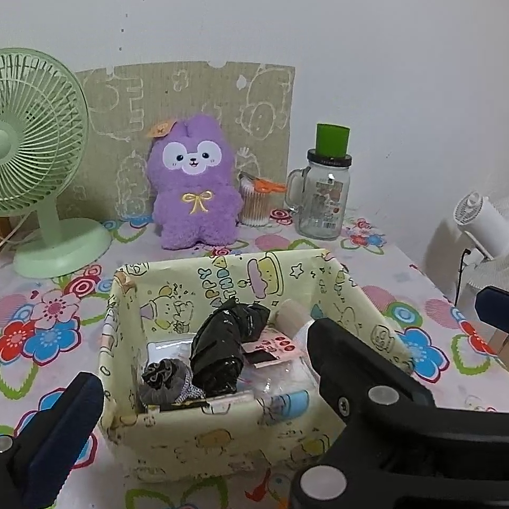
width of the purple plush toy at column 189, row 165 (centimeters) ... 12.2
the yellow cartoon-print fabric box at column 159, row 301 camera depth (centimeters) ... 28.9
closer: the purple plush toy at column 189, row 165 or the green desk fan at column 10, row 122 ... green desk fan
Distance (the green desk fan at column 10, row 122, the purple plush toy at column 189, row 165) (centimeters) ... 27.1
